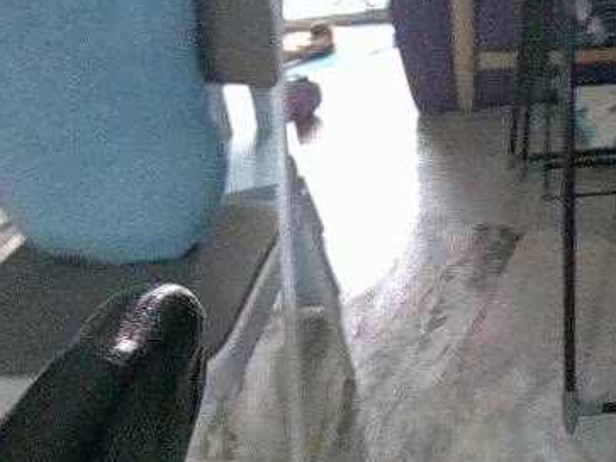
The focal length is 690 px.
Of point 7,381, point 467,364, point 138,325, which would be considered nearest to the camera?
point 138,325

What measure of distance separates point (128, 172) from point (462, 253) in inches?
30.45

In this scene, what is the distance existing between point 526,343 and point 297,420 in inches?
19.67

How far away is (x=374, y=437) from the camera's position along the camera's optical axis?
1.024 metres

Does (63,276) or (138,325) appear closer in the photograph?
(138,325)

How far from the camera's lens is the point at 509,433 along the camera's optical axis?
0.979 meters

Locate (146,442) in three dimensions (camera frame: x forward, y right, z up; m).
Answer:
(0.078, -0.018, -0.024)

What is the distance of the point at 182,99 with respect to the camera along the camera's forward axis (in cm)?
77.4

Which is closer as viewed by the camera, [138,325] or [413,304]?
[138,325]

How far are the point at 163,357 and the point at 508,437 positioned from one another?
3.236 feet

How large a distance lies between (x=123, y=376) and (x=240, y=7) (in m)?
0.766

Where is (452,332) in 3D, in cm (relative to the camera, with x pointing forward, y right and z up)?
(118.5, 25.4, -17.8)

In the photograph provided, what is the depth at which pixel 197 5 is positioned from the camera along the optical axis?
0.805m

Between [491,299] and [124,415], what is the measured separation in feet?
3.999

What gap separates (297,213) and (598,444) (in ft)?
1.778

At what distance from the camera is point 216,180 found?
80.5 centimetres

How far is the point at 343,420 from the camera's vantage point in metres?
1.065

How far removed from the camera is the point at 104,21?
2.501 ft

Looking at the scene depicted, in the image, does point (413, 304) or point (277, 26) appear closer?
point (277, 26)

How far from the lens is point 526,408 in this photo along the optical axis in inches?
39.85

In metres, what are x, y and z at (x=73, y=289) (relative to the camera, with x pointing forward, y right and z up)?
(0.803, -0.261, -0.067)

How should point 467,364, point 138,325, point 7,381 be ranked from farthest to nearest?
point 467,364
point 7,381
point 138,325

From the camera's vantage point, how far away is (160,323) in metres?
0.087
